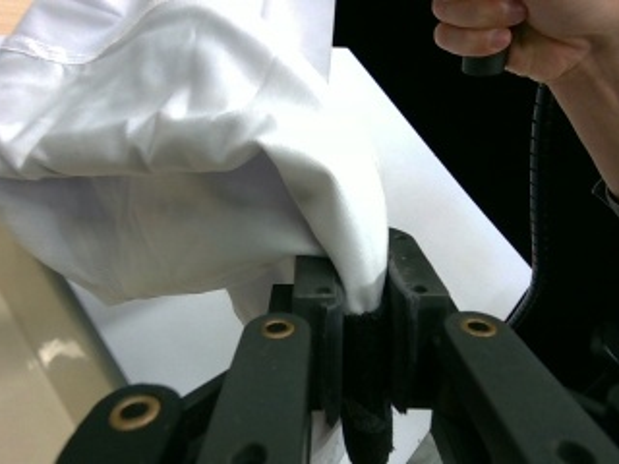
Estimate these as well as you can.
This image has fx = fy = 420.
Of the spot at (202, 62) and the spot at (445, 246), the one nearer the lens is the spot at (202, 62).
The distance between the lens and the spot at (221, 74) is 97 millimeters.
The scene depth at the spot at (219, 348) is 325 millimeters.
The distance from the spot at (217, 352) to the spot at (219, 348) is 4 millimeters.
The camera sees the spot at (310, 97) at a depth of 96 millimeters.
Depth-wise, of the spot at (14, 420) and the spot at (217, 352), the nearer is the spot at (14, 420).
